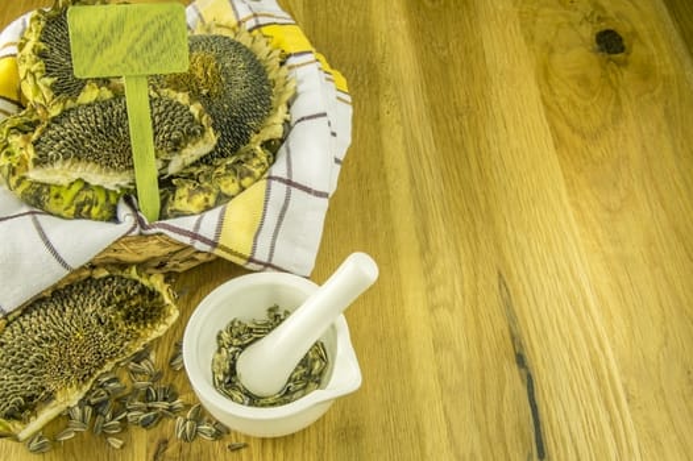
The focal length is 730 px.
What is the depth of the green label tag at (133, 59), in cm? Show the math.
Edges: (138, 4), (149, 222)
Physical span: about 14.2 cm
Span in pixels = sqrt((149 - 138)^2 + (222 - 4)^2) = 218 px
Distance from the camera = focal length * physical span / span in pixels = 730 * 14.2 / 218 = 47.6 cm
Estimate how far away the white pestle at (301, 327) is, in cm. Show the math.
Edges: (373, 259), (244, 388)
Physical span: about 12.1 cm
Span in pixels = sqrt((373 - 244)^2 + (388 - 259)^2) = 182 px
Distance from the camera = focal length * physical span / span in pixels = 730 * 12.1 / 182 = 48.5 cm
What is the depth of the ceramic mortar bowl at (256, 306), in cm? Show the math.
Edges: (182, 356), (357, 357)
Physical span: about 12.2 cm
Span in pixels = sqrt((357 - 182)^2 + (357 - 356)^2) = 175 px
Distance from the camera = focal length * physical span / span in pixels = 730 * 12.2 / 175 = 50.9 cm
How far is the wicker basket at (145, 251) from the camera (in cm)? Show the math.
Edges: (107, 247), (215, 258)
Physical span: about 8.2 cm
Span in pixels = sqrt((215 - 107)^2 + (258 - 247)^2) = 109 px
Distance from the camera = focal length * physical span / span in pixels = 730 * 8.2 / 109 = 54.9 cm
